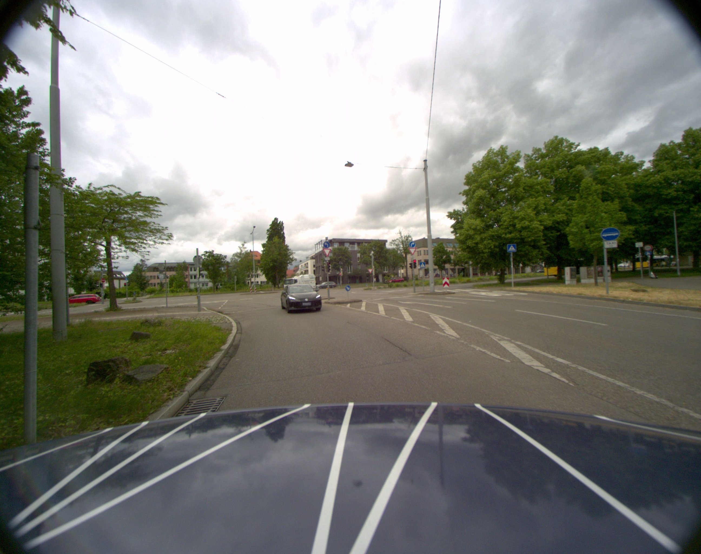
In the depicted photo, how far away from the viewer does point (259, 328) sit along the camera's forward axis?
31.4 feet

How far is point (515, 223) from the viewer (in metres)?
22.3

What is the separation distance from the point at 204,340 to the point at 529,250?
25.9 meters

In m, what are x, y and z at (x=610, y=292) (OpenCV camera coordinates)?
(14.63, 0.69, 13.93)

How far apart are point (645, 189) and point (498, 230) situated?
17.7m

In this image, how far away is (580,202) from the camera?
17.2 metres

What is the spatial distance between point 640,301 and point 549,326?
601cm

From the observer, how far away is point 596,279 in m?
16.9

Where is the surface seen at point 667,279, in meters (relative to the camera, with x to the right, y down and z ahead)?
(26.50, 0.00, 20.63)

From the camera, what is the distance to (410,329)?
25.1 feet

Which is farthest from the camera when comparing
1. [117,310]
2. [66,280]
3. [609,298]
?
[117,310]

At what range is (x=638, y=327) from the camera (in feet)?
20.8

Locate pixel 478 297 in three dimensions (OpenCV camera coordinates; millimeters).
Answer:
(8361, 1142, 16204)

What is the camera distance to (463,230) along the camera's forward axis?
2386 centimetres

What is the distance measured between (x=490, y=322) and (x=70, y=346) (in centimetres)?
1217

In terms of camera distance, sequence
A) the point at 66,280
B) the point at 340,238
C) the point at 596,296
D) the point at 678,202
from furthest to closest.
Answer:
1. the point at 340,238
2. the point at 678,202
3. the point at 596,296
4. the point at 66,280

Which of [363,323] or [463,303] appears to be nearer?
[363,323]

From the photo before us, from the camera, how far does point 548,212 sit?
77.5 ft

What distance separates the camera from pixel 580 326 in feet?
22.3

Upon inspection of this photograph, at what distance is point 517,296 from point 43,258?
2128cm

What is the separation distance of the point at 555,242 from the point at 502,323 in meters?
25.5

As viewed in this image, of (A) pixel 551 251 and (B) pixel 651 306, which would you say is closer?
(B) pixel 651 306

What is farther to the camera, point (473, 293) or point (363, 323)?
point (473, 293)
